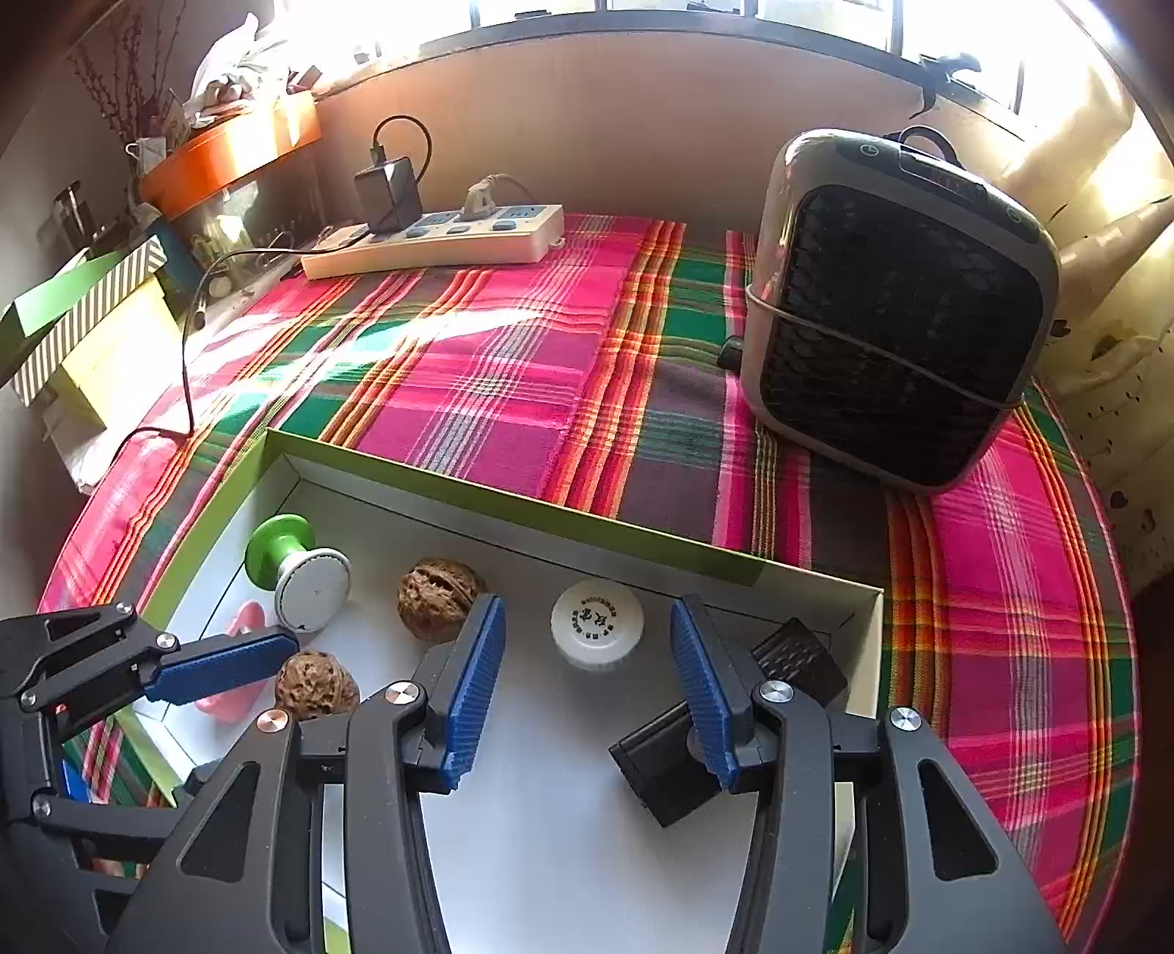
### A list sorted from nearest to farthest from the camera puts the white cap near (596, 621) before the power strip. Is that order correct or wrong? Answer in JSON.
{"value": "correct"}

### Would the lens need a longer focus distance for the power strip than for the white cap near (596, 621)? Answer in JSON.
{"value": "yes"}

